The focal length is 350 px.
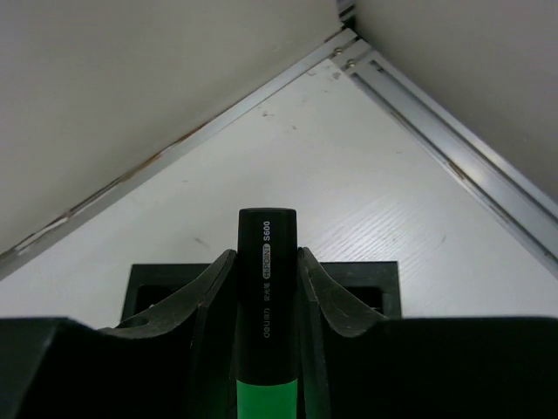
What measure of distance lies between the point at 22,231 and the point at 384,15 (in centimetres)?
53.7

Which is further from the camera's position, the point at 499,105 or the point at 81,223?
the point at 81,223

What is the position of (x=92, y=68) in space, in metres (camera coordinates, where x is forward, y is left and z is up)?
(0.348, 0.192, 0.146)

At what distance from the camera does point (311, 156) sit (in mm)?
397

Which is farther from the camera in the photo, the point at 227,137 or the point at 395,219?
the point at 227,137

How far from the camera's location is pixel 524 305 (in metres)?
0.295

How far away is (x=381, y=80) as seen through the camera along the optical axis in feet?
1.398

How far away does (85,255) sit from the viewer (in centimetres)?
41.9

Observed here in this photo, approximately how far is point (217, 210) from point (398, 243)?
20.1 centimetres

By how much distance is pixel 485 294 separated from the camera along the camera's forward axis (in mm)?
305

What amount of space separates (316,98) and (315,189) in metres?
0.125

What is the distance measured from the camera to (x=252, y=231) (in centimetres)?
14.0

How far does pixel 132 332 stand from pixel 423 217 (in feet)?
1.070

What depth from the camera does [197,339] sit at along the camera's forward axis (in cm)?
6.9

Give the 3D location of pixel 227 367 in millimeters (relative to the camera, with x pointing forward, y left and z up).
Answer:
(104, 16, -47)

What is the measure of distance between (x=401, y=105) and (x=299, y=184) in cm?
15.5

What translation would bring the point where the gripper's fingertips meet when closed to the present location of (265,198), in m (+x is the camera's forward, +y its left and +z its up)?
(0.242, 0.012, 0.034)

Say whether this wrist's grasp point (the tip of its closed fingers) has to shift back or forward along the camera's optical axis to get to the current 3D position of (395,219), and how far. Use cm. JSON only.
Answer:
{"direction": "forward", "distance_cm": 19.8}

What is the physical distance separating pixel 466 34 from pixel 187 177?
0.332 metres

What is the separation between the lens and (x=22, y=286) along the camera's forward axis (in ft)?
1.392

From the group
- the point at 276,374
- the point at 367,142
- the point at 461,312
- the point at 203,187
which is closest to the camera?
the point at 276,374

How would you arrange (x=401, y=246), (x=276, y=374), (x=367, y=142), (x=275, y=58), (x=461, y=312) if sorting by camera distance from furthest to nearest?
(x=275, y=58) > (x=367, y=142) > (x=401, y=246) > (x=461, y=312) > (x=276, y=374)

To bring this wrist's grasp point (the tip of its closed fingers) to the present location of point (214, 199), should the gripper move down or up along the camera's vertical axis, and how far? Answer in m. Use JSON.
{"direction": "up", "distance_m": 0.034}

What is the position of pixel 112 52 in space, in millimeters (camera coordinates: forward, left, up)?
(347, 171, 162)

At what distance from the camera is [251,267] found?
13.8 cm

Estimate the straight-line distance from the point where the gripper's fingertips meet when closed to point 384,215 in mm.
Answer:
232

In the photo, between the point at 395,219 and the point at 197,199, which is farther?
the point at 197,199
